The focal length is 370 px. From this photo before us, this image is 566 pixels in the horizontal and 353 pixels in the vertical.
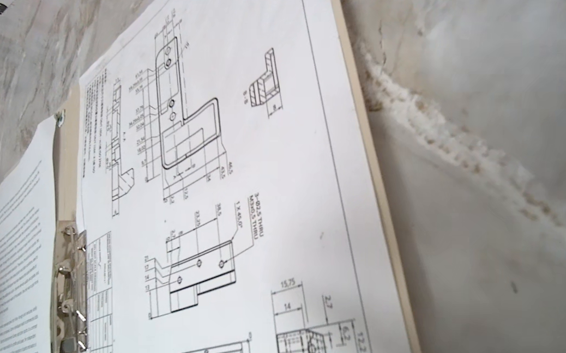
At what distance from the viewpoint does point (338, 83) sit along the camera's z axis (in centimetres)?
13.2

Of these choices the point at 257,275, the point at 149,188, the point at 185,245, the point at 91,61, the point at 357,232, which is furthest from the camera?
the point at 91,61

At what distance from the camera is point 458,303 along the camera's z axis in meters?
0.093

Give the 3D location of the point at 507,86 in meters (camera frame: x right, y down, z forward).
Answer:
(0.060, -0.022, 0.096)

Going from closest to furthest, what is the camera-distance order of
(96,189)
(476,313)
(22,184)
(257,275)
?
(476,313)
(257,275)
(96,189)
(22,184)

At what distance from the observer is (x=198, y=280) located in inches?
6.47

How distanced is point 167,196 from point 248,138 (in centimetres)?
6.1

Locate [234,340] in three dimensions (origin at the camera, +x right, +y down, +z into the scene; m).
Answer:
(-0.019, 0.062, 0.143)

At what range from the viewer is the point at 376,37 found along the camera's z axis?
0.417ft

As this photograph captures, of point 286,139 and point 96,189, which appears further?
point 96,189

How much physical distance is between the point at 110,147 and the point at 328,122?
173 mm

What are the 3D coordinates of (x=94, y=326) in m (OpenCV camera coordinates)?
(-0.112, 0.084, 0.220)

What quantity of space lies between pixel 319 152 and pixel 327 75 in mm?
27

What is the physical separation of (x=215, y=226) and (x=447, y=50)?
0.111 metres

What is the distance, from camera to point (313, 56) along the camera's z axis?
0.470 feet

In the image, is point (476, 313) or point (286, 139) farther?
point (286, 139)

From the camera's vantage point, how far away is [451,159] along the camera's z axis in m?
0.102

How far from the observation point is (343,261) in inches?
4.60

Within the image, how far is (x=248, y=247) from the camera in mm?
147

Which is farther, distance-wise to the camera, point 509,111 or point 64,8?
point 64,8

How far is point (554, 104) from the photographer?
88 millimetres

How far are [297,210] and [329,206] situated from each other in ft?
0.045

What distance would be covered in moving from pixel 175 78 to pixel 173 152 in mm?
40
